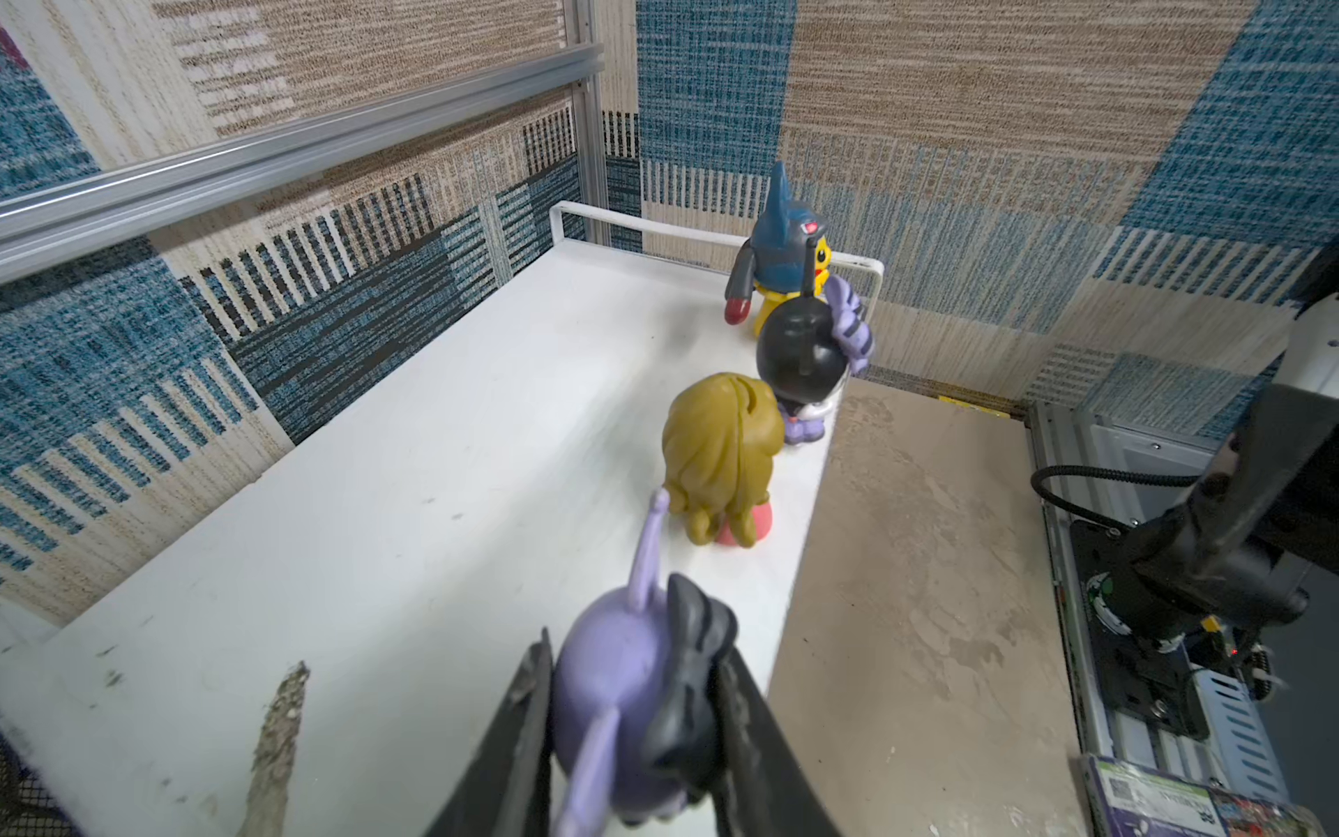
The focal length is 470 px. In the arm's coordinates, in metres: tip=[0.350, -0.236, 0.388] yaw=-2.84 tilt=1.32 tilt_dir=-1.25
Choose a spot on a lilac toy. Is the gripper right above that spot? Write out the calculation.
Lilac toy: pixel (616, 649)
Spot straight below the gripper: (639, 675)
Gap right in the picture: about -0.003 m
Gap up in the picture: about -0.002 m
Picture right, in the arm's axes = (cos(yaw), sin(yaw)) = (cos(-2.84), sin(-2.84)) = (-0.955, -0.297)
Picture up, in the arm's axes = (-sin(yaw), cos(yaw)) = (0.297, -0.955)
Move = gap right * picture right + gap up * picture up = -0.003 * (-0.955, -0.297) + (-0.002) * (0.297, -0.955) = (0.002, 0.003) m
New position = tip + move = (0.350, -0.236) + (0.002, 0.003) = (0.352, -0.233) m
Distance to move = sqrt(0.002^2 + 0.003^2) = 0.004 m
Lined up (within 0.02 m)? 0.004 < 0.02, so yes
